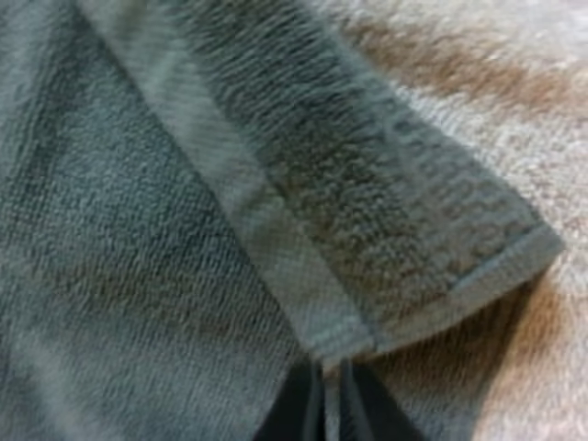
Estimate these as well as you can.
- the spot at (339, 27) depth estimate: 162 millimetres.
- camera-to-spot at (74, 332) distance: 155 millimetres.
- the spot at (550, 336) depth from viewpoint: 175 millimetres.
